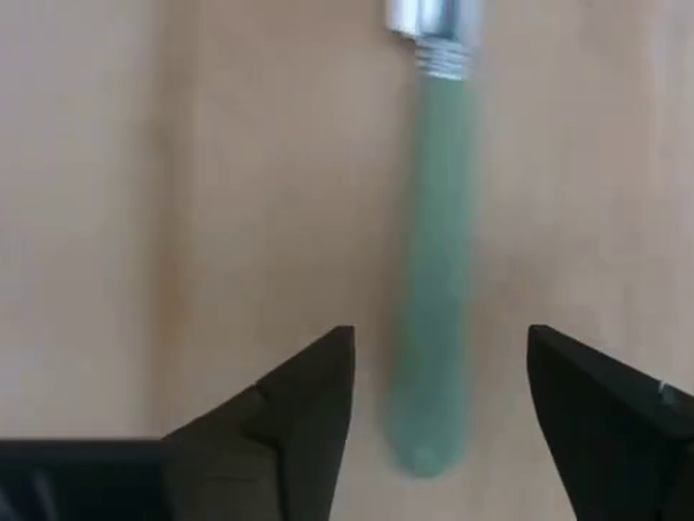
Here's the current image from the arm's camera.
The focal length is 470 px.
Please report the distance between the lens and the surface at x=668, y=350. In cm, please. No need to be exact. It's about 12 cm away.
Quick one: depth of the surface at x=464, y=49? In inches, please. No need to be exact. Around 4 in.
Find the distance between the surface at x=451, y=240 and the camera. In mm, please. Around 115 mm.
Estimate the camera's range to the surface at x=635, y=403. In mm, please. 64 mm or so.
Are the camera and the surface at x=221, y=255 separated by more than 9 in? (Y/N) N.
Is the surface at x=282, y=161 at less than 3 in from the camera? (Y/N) N.
